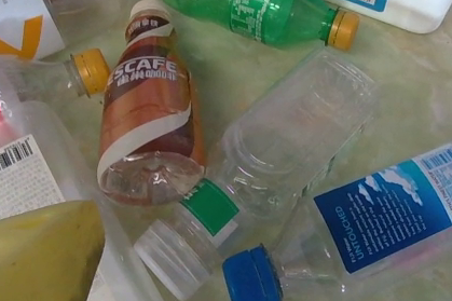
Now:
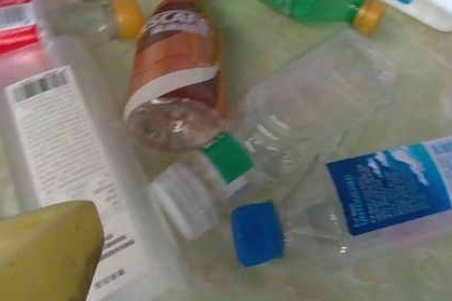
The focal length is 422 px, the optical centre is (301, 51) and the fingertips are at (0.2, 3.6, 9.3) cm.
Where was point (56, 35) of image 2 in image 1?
[18, 101]
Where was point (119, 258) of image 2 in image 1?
out of view
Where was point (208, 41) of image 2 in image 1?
[178, 84]
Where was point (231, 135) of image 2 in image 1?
[211, 182]
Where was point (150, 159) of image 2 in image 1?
[134, 215]
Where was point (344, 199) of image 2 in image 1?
[337, 234]
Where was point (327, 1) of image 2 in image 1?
[299, 21]
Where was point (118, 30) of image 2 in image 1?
[84, 85]
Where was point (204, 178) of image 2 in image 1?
[188, 233]
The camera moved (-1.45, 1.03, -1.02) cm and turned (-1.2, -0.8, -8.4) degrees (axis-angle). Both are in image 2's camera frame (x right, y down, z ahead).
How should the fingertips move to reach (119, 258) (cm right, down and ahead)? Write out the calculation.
In image 1: out of view, so can't triangulate
Estimated depth ≈ 18.3 cm
Right of the camera ≈ -8.0 cm
Down from the camera ≈ 9.1 cm
Offset = (right, down, depth) - fingertips = (-8.0, 9.1, 18.3) - (0.2, 3.6, 9.3) = (-8.2, 5.5, 9.0) cm
Between the fingers? no
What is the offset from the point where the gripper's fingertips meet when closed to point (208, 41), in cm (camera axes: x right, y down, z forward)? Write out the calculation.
In image 1: (178, 84)
Lens distortion: small
With the camera's turn undone = (178, 84) rotated by (1.2, 0.8, 8.4) degrees = (182, 57)
Disparity in x = 182 - 208 = -26 px
Pixels from centre = 182 - 301 = -119 px
Depth = (focal length × move right - pixels from centre × move ahead) / disparity = (422 × (-1.45) - (-119) × (-1.02)) / (-26) = (-611.9 - 121.38) / (-26) = -733.28 / (-26) = 28.2 cm
Right of the camera = (x - centre x) × depth / focal length = (208 - 301) × 28.2 / 422 = -6.2 cm
Down from the camera = (y - centre y) × depth / focal length = (41 - 51) × 28.2 / 422 = -0.7 cm
Offset = (right, down, depth) - fingertips = (-6.2, -0.7, 28.2) - (0.2, 3.6, 9.3) = (-6.4, -4.3, 18.9) cm
Between the fingers? no
